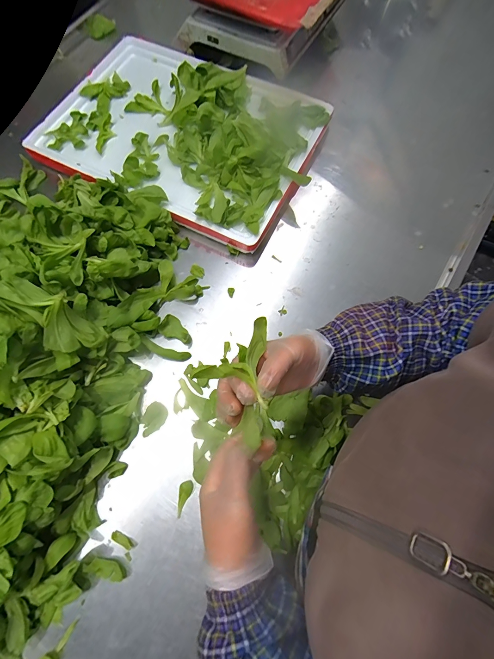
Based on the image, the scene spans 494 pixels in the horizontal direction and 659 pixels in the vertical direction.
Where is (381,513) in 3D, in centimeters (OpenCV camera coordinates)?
(9.2, 12.6, 20.8)

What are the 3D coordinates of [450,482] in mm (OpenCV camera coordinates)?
(127, 96, 190)

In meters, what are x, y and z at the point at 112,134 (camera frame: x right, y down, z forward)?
(-0.287, -0.416, 0.648)

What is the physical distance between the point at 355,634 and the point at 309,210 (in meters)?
0.598

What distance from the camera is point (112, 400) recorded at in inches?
18.97

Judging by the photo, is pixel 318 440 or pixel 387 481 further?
pixel 318 440

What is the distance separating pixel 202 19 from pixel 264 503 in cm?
95.2

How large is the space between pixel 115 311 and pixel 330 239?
405mm

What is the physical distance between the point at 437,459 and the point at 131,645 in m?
0.473

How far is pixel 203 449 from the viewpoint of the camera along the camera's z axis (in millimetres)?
465

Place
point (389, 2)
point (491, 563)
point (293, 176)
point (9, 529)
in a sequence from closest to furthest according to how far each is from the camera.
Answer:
point (491, 563) → point (9, 529) → point (293, 176) → point (389, 2)

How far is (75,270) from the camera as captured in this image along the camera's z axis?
1.452 feet

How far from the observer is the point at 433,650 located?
15.9 cm

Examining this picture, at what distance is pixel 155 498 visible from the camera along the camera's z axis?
45.0 centimetres

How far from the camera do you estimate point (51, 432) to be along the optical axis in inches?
14.94

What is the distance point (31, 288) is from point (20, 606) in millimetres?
410

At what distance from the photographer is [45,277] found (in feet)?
1.325

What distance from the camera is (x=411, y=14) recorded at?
115.2cm

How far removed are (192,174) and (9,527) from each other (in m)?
0.614

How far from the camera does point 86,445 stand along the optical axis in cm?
44.1

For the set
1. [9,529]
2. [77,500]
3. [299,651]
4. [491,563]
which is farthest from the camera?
[77,500]

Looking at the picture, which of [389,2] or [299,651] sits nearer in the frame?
[299,651]

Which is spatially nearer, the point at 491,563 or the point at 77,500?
the point at 491,563
